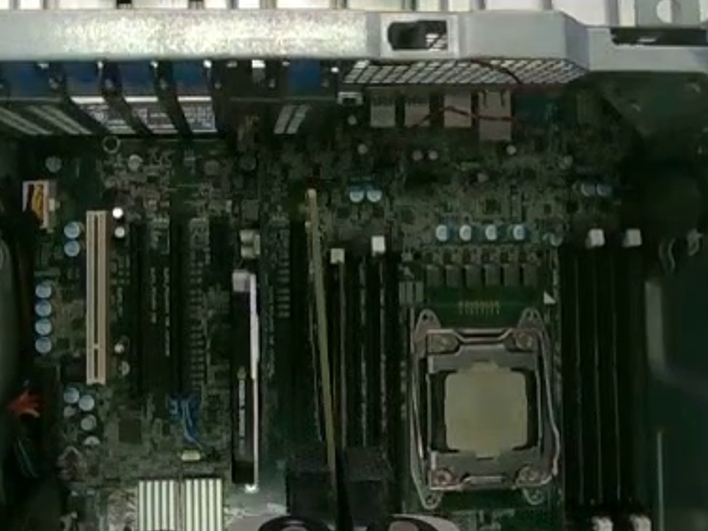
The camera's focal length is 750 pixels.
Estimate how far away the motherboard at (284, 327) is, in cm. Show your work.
Actual size: about 27.4 cm
Opposite edges: (35, 341), (561, 312)
Apparent size = sqrt((561 - 35)^2 + (341 - 312)^2) = 527 px
Depth = focal length * actual size / apparent size = 750 * 27.4 / 527 = 39.0 cm
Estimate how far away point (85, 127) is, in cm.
35.1
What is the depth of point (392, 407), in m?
0.386
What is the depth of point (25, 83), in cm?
27.4
